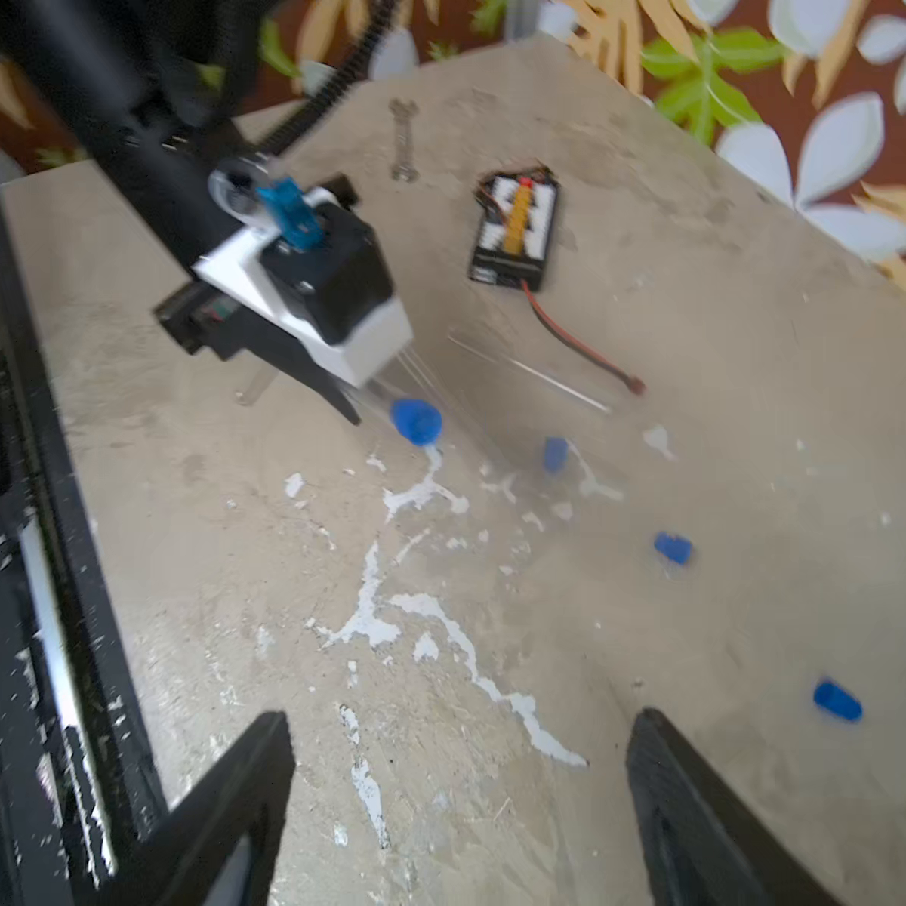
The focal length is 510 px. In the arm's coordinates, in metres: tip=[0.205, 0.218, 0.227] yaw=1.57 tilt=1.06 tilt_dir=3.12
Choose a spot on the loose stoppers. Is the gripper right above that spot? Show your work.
Loose stoppers: pixel (672, 545)
Going straight down, the gripper lands at: (438, 790)
Gap right in the image ≈ 0.150 m
Gap up in the image ≈ 0.130 m
Image right, in the arm's axes = (cos(yaw), sin(yaw)) = (cos(1.57), sin(1.57)) = (0.001, 1.000)
Image up, in the arm's axes = (-sin(yaw), cos(yaw)) = (-1.000, 0.001)
Move = gap right × image right + gap up × image up = 0.150 × (0.001, 1.000) + 0.130 × (-1.000, 0.001) = (-0.130, 0.150) m
Target = tip + move = (0.205, 0.218) + (-0.130, 0.150) = (0.075, 0.368) m
Distance to move = √((-0.130)² + 0.150²) = 0.198 m
Lined up (within 0.02 m)? 0.198 ≥ 0.02, so no
